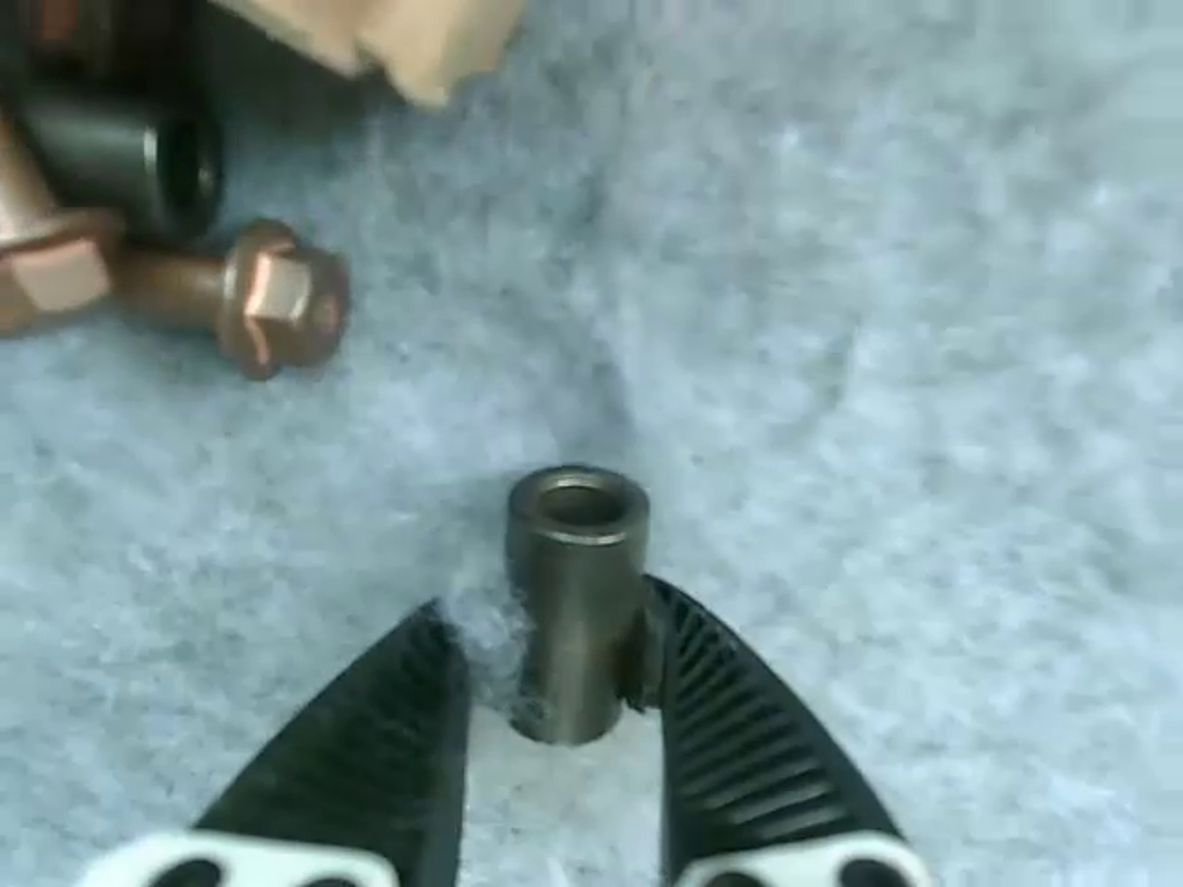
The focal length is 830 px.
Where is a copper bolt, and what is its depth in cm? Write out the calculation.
Pixel: (272, 300)
Endpoints: (212, 330), (276, 222)
Span in pixels = sqrt((276 - 212)^2 + (330 - 222)^2) = 126 px
Real span: about 1.5 cm
Distance from the camera = focal length * real span / span in pixels = 830 * 1.5 / 126 = 9.9 cm
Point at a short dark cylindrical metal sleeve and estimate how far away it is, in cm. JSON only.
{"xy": [577, 536], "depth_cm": 10.1}
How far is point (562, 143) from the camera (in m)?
0.10
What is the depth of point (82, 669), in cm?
14.2
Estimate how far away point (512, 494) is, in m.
0.11
